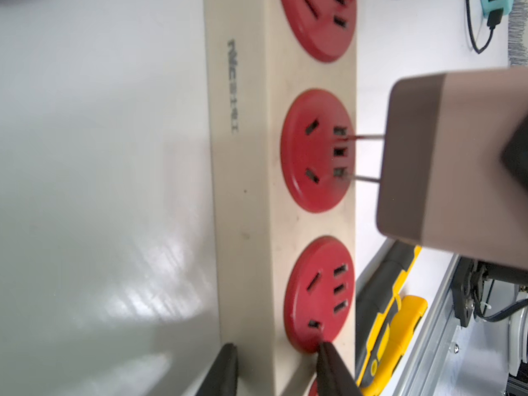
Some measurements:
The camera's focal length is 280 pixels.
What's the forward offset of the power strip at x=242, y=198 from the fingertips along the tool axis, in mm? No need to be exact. around 12 millimetres
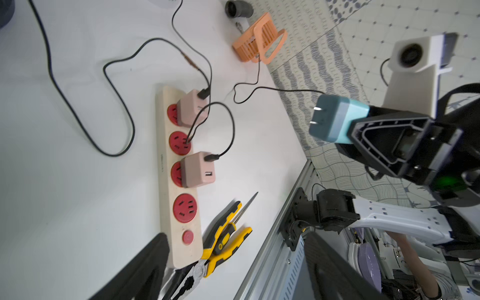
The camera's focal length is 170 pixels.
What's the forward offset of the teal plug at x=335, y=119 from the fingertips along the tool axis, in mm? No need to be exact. around 98 millimetres
